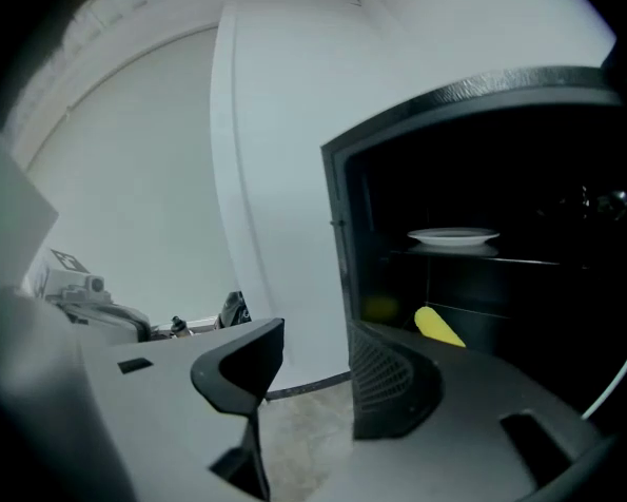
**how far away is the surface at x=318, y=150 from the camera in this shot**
22.1 in

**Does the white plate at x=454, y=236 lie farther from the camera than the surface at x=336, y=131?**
No

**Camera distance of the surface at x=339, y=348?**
29.4 in

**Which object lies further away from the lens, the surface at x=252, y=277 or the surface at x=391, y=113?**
The surface at x=252, y=277

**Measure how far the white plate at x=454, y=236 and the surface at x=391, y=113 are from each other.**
9.0 in

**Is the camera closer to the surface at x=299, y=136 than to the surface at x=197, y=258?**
Yes

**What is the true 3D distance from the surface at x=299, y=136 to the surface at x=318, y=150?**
3.7 in

